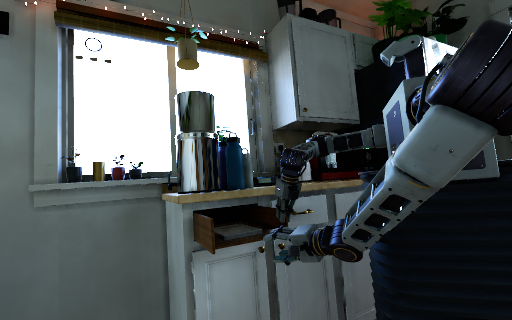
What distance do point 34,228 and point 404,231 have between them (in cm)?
165.2

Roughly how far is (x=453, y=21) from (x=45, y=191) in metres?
2.913

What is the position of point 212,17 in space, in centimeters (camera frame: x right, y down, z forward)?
(-32.6, -106.7, 183.3)

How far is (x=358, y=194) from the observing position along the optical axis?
1436mm

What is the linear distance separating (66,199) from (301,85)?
1564 mm

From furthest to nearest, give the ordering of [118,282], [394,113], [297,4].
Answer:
[297,4] > [118,282] > [394,113]

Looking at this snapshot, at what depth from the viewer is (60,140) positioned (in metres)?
1.365

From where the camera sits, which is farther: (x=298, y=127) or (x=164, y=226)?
(x=298, y=127)

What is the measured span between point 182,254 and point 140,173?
659 mm

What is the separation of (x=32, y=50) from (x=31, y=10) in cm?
23.1

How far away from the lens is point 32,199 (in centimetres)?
125.8

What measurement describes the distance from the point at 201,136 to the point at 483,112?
94.3 cm

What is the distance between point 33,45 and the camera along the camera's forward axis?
1334mm

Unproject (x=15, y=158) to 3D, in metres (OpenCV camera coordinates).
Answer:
(-1.225, -0.008, 1.247)

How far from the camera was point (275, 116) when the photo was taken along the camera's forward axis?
1908mm

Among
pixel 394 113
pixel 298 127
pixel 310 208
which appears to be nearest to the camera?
pixel 394 113

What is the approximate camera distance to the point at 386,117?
3.106 feet

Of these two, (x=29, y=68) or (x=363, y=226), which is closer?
(x=363, y=226)

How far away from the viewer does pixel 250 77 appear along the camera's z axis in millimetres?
1994

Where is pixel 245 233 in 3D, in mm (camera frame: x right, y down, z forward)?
(-39, 274, 911)

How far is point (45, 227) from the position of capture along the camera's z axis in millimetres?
1268

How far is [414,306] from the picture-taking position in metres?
0.666

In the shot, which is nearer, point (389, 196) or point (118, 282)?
point (389, 196)
